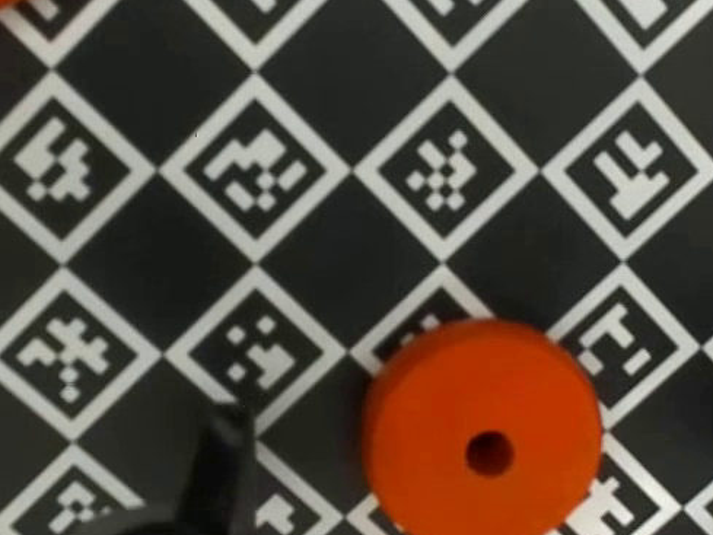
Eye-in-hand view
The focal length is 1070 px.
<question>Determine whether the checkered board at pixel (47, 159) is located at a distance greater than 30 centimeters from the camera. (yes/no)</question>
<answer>no</answer>
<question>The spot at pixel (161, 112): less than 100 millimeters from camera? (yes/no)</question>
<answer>no</answer>
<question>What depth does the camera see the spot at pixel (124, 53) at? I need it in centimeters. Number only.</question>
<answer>15.0</answer>
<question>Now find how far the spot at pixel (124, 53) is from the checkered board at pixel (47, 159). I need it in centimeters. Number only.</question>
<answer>1.9</answer>
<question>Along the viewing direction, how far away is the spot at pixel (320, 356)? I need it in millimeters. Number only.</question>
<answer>164</answer>
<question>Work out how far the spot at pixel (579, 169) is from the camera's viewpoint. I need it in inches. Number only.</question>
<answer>6.3</answer>
